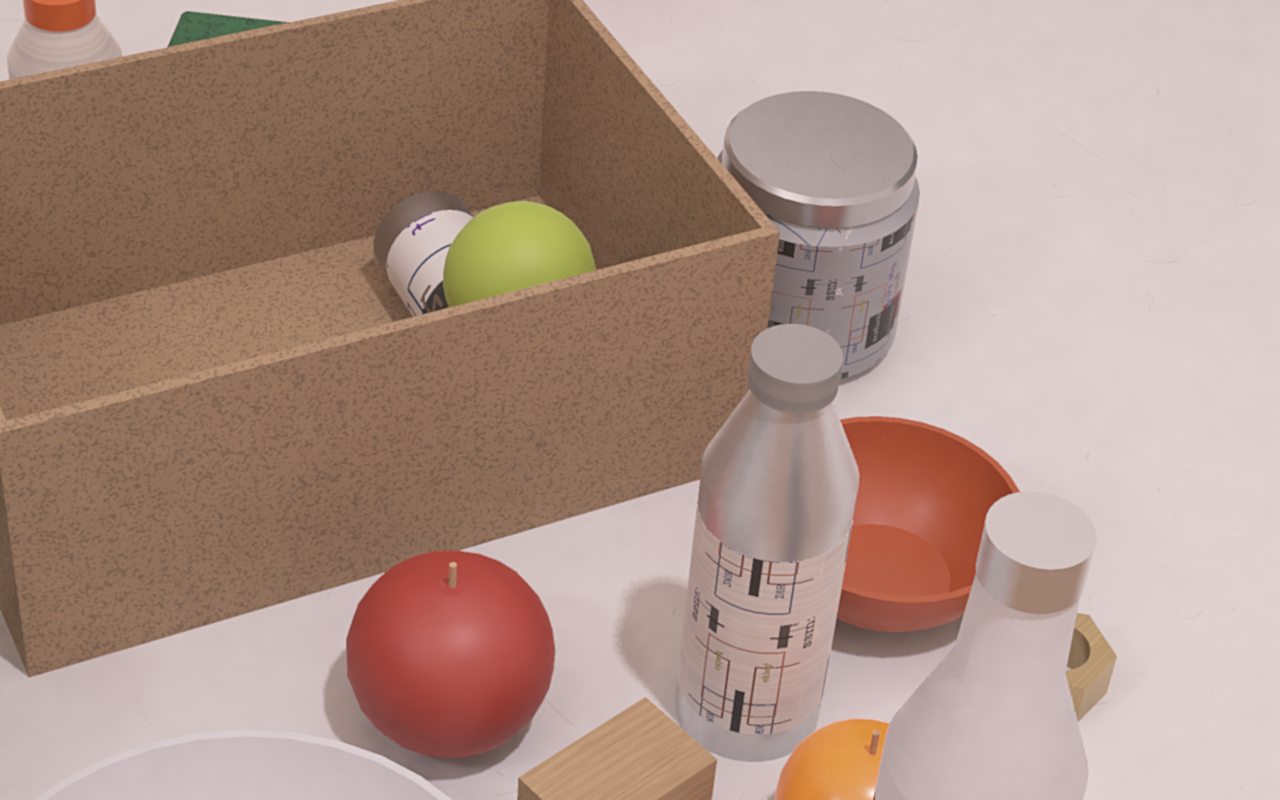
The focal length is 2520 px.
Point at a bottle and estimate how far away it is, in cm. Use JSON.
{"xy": [768, 554], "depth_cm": 84.2}
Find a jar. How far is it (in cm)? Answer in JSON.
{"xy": [831, 213], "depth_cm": 100.9}
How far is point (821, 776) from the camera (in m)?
0.84
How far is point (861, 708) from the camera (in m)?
0.94
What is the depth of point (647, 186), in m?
1.04
